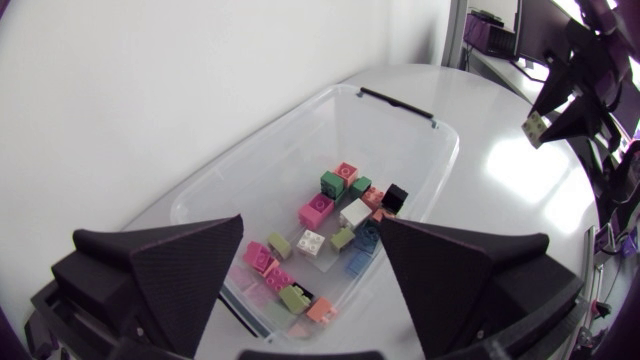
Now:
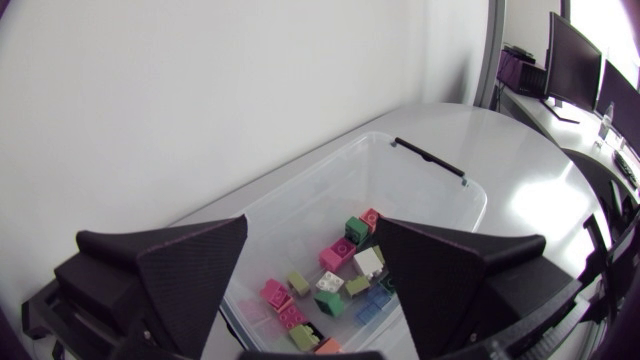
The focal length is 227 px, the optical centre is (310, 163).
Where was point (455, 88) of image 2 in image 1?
[422, 51]
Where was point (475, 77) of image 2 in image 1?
[441, 40]
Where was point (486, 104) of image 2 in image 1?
[454, 65]
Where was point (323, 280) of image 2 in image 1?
[303, 239]
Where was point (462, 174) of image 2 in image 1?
[431, 116]
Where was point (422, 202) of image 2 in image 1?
[394, 149]
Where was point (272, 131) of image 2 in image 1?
[239, 99]
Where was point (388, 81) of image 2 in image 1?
[353, 44]
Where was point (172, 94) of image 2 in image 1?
[138, 72]
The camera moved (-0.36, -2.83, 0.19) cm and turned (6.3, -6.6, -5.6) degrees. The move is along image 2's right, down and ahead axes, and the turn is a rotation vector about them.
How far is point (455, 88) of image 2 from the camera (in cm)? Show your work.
Match in image 1: (422, 51)
Lens distortion: too large to triangulate
Depth: about 103.2 cm
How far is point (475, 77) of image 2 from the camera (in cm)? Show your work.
Match in image 1: (441, 40)
Lens distortion: too large to triangulate
Depth: about 119.3 cm
